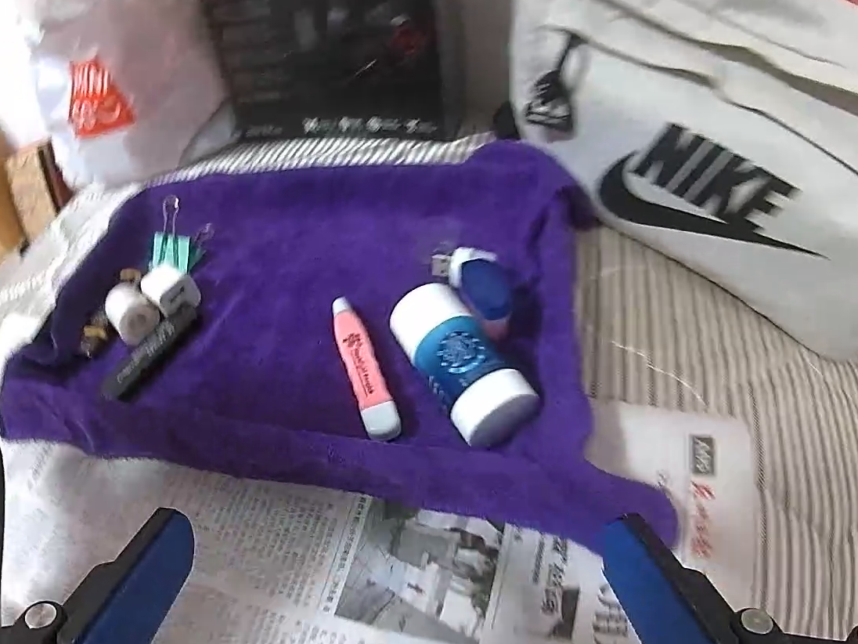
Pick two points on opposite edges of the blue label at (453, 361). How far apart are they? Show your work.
True size ≈ 3.1 cm
Opposite edges: (427, 380), (485, 338)
Apparent size = √((485 - 427)² + (380 - 338)²) = 72 px
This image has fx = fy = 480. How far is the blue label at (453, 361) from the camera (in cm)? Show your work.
Depth = focal length · true size / apparent size = 480 · 3.1 / 72 = 20.7 cm
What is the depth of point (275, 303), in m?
0.283
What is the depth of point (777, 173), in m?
0.178
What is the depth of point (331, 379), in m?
0.245
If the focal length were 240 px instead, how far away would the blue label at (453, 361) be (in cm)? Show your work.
Depth = focal length · true size / apparent size = 240 · 3.1 / 72 = 10.3 cm
